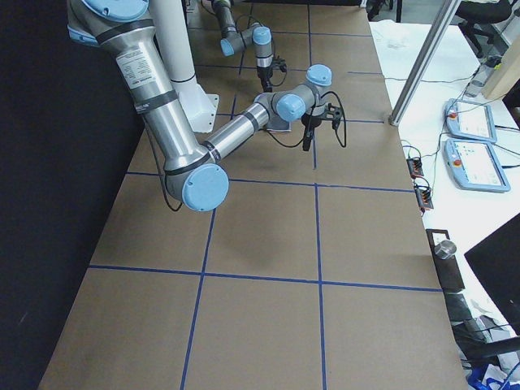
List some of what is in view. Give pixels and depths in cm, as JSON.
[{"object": "pink towel with white edge", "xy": [276, 123], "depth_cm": 143.0}, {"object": "black office chair", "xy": [477, 13], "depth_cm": 298.2}, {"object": "silver metal cylinder", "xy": [445, 249], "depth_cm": 109.0}, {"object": "aluminium frame post", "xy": [445, 13], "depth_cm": 102.0}, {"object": "black flat plate", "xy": [448, 271], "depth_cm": 106.4}, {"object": "black monitor", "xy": [496, 260], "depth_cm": 88.3}]
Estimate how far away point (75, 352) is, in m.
0.89
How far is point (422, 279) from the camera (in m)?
1.01
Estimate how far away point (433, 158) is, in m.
1.45
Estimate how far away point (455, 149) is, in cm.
145.2
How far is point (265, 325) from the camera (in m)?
0.93
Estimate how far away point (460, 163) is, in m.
1.39
